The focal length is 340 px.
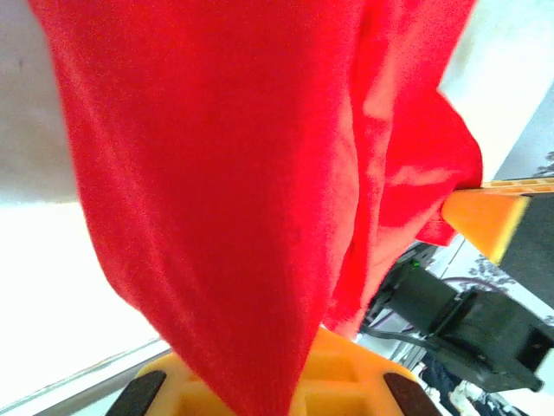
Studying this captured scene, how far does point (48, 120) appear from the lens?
0.282ft

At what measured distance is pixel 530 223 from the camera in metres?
0.150

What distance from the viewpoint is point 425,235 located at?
19.2 cm

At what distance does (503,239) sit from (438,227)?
0.034m

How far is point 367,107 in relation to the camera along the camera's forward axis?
159mm

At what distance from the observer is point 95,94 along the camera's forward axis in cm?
8.1

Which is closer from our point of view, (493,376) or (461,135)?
(461,135)

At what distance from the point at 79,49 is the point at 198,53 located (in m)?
0.028

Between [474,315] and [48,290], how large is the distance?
1.158 ft

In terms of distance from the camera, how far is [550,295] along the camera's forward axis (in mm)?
154

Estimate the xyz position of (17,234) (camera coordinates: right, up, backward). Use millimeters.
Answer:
(-72, -7, -95)

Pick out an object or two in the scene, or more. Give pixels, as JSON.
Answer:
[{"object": "red cloth", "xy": [225, 173]}]

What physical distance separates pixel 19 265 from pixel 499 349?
361 millimetres

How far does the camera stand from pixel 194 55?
0.289 feet

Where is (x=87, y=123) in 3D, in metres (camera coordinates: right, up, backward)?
(-0.046, 0.022, -0.084)

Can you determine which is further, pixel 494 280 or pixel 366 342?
pixel 494 280

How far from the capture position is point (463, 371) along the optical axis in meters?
0.322
